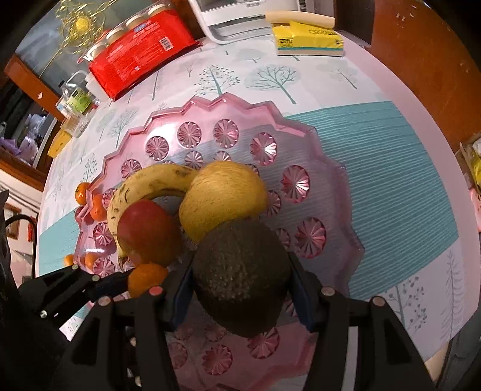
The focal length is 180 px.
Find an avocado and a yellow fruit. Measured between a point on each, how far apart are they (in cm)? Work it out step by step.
Avocado: pixel (241, 265), depth ≈ 8.1 cm
Yellow fruit: pixel (226, 190), depth ≈ 11.1 cm
Gap in the image plane ≈ 3.8 cm
Depth gap = 11.1 − 8.1 = 3.0 cm
Straight-line distance = √(gap in the image plane² + depth gap²) = √(3.8² + 3.0²) = 4.8 cm
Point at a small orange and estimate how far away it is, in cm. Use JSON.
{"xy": [146, 276], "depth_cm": 11.7}
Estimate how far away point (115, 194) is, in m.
0.166
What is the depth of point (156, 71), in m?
0.368
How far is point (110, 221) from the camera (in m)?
0.165
